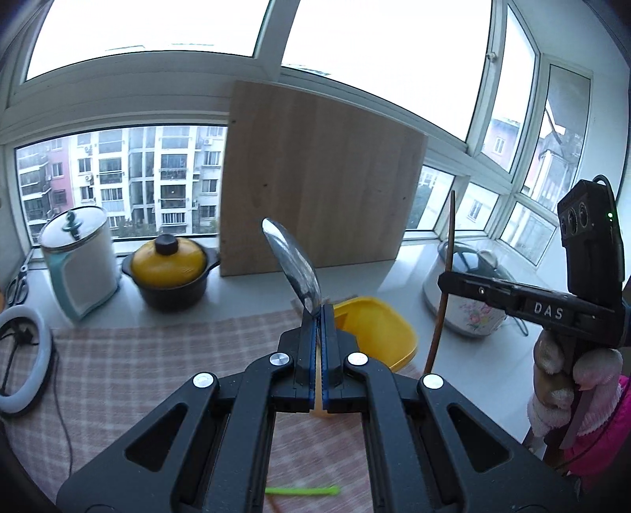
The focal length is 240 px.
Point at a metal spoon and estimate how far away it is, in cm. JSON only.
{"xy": [296, 266], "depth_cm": 11.1}
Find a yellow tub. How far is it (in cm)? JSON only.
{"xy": [384, 335], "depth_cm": 33.9}
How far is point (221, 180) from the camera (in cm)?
43.2
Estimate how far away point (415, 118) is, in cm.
66.7
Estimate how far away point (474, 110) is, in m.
0.778
